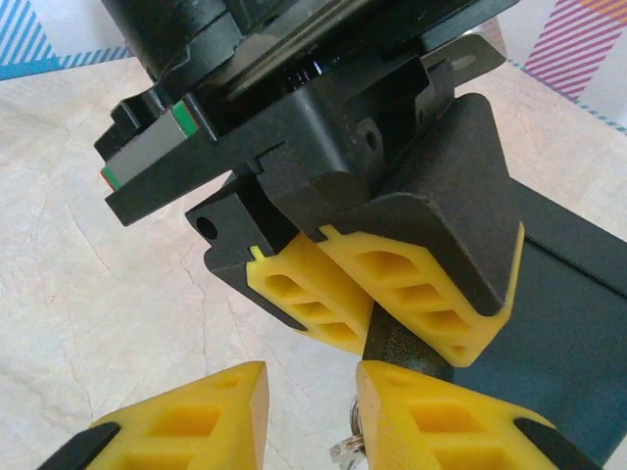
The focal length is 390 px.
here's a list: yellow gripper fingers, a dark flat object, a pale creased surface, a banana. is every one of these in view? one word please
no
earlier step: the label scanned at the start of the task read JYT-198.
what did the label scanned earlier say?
the label scanned earlier said JYT-198.
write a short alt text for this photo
a black gripper with yellow fingers over a dark object on a pale surface, with more yellow fingers at the bottom edge.
At what distance from the camera does the point at x=442, y=398 appear?
7.1 centimetres.
Tell me how far into the scene the point at x=400, y=353 sits, measured from the camera.
9.4 centimetres.
Estimate the depth separation of the point at x=76, y=248 relative to the point at x=410, y=273.
21.9 centimetres.
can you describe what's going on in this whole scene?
a black gripper with yellow ribbed fingers reaches in from the top, next to a dark blue-green flat object on a pale, creased surface. another pair of yellow fingers pokes in from the bottom edge, with a small shiny metal piece near them. there's some striped, colorful patterning along the top of the photo.
